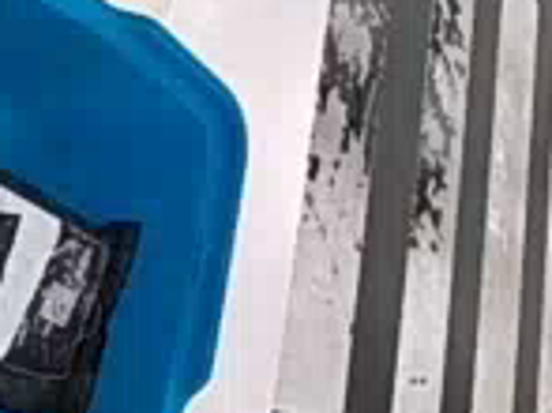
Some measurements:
How far back from the lens is pixel 396,388? Tell me briefly.

The distance between the lens and pixel 396,388 is 2.45 metres.

Relative to the camera, is pixel 531,219 farther off than pixel 448,133? (yes/no)

yes

What's the distance from my viewpoint to pixel 535,283? Answer in a sentence.

From the look of it, pixel 535,283 is 3.70 metres from the camera.

Less than 1.3 metres between the lens and pixel 418,313? (yes/no)

no

Does pixel 332,396 or pixel 538,76 sit farther from the camera? Answer in a sentence.

In terms of distance to the camera, between pixel 332,396 and pixel 538,76 the larger belongs to pixel 538,76.

Using depth, how far is pixel 418,313 from pixel 332,396? Answer in a sentence.

Measured in 3D, the distance from pixel 418,313 to pixel 332,396 is 0.60 metres.

Find the distance between pixel 535,283 and pixel 396,388. Tell me briefly.

The Euclidean distance from pixel 535,283 to pixel 396,388 measures 1.49 metres.

